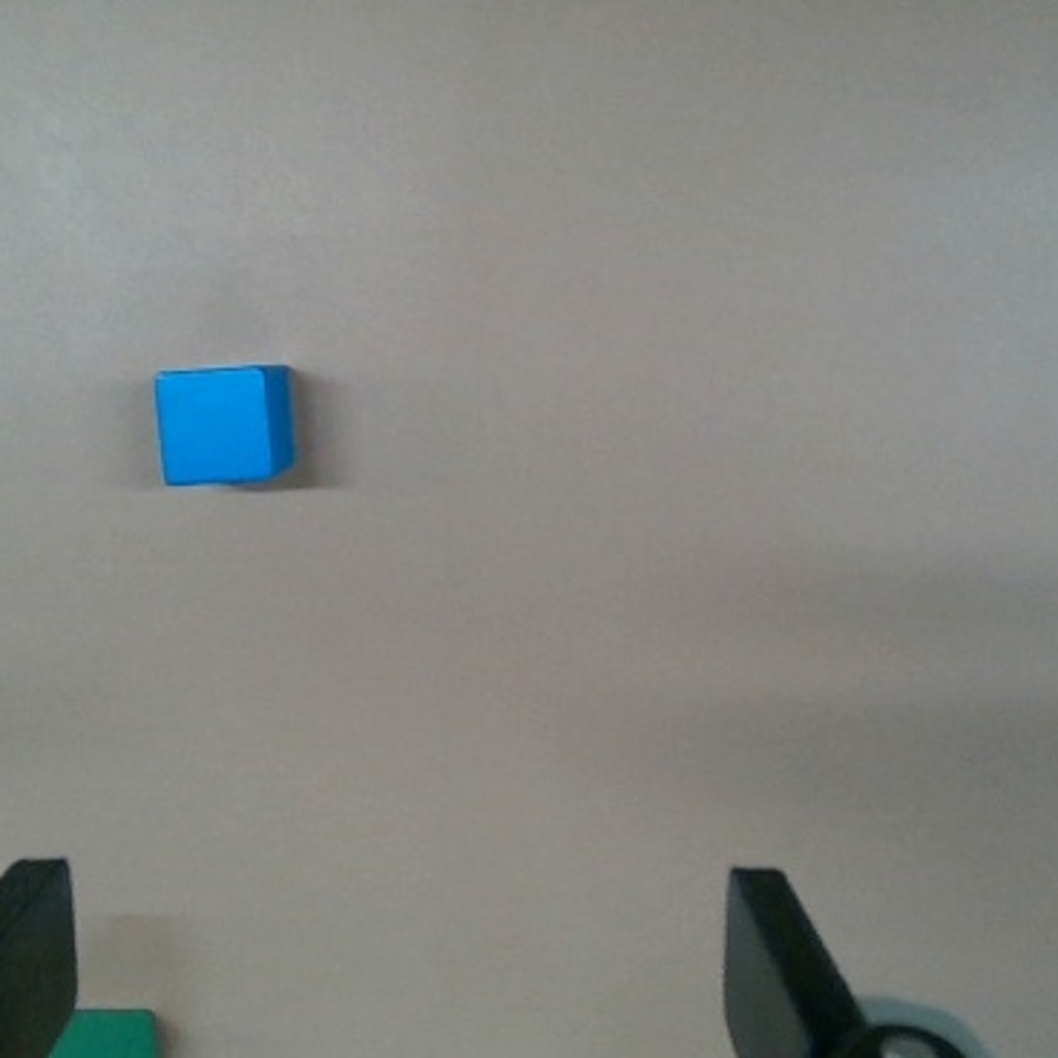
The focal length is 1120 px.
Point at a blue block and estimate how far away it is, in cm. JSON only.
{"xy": [225, 415], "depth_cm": 47.9}
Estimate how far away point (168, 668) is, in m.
0.55
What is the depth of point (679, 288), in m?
0.52
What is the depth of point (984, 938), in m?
0.55
